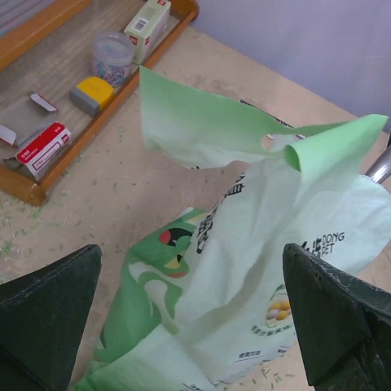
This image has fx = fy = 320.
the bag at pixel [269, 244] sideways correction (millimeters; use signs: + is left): -46
